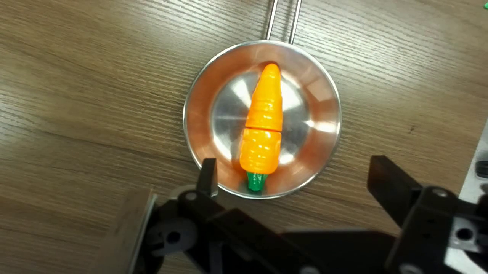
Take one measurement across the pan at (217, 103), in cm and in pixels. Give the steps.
Physical size ≈ 14.0 cm
Edge pixels: (233, 45), (292, 192)
Size in the image = √((292 − 233)² + (192 − 45)²) = 158 px
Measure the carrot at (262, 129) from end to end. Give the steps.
Physical size ≈ 11.4 cm
Edge pixels: (255, 190), (271, 64)
Size in the image = √((271 − 255)² + (190 − 64)²) = 127 px
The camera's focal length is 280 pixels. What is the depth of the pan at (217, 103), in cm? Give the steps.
Depth = focal length × physical size ÷ size in the image = 280 × 14.0 ÷ 158 = 24.8 cm
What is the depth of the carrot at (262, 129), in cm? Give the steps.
Depth = focal length × physical size ÷ size in the image = 280 × 11.4 ÷ 127 = 25.1 cm
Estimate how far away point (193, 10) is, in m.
0.26
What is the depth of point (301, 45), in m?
0.27
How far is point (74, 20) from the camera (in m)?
0.26
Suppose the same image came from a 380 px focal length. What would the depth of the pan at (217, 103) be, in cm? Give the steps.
Depth = focal length × physical size ÷ size in the image = 380 × 14.0 ÷ 158 = 33.7 cm
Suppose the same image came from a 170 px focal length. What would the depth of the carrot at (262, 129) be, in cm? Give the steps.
Depth = focal length × physical size ÷ size in the image = 170 × 11.4 ÷ 127 = 15.3 cm
